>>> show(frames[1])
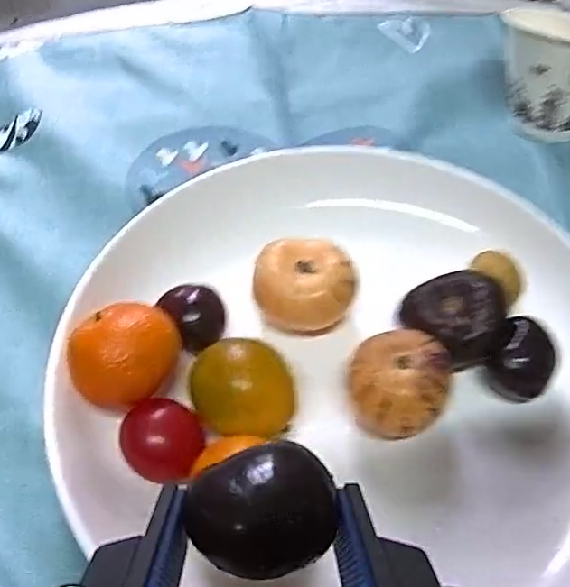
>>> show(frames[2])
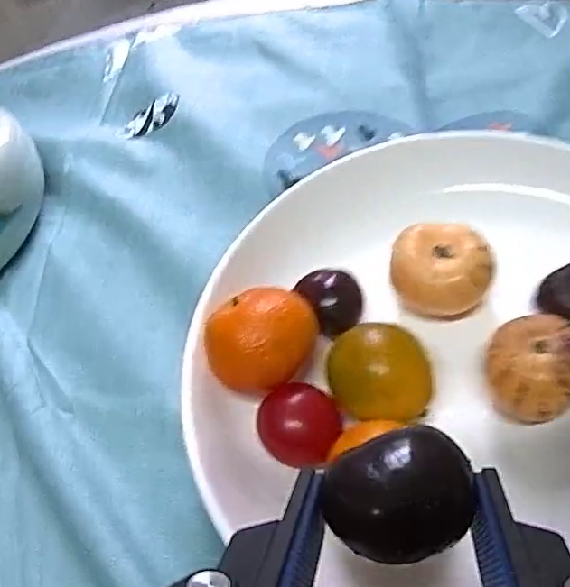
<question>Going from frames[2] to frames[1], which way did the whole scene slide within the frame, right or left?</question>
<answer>left</answer>
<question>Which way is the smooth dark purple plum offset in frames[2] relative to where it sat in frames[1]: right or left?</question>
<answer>right</answer>
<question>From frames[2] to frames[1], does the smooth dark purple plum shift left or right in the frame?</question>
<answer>left</answer>
